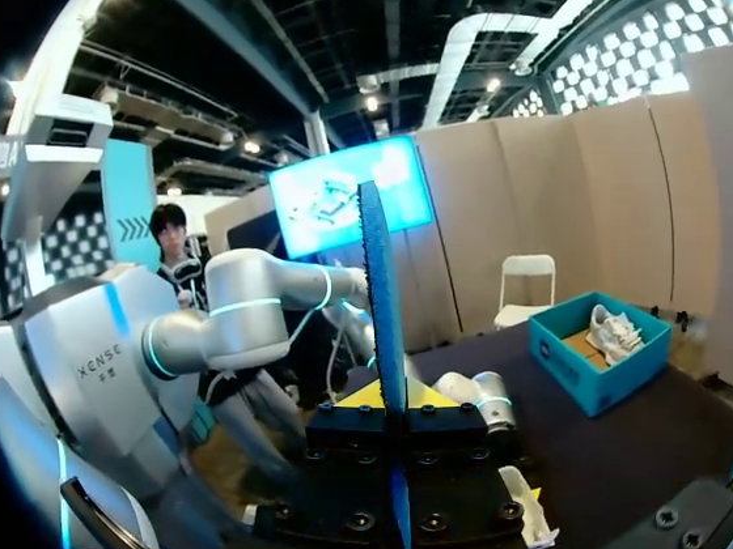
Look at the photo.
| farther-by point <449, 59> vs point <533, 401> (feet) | 8.5 |
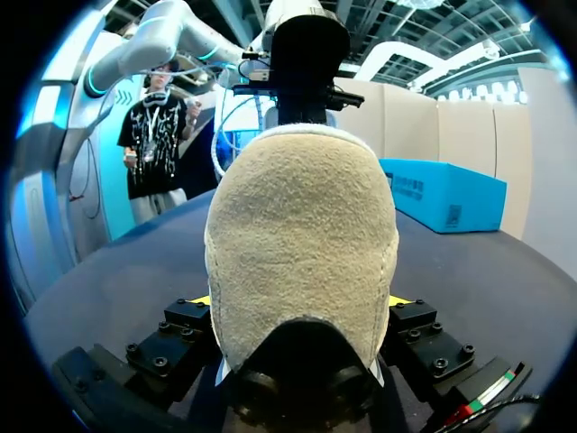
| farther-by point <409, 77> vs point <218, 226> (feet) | 10.2 |
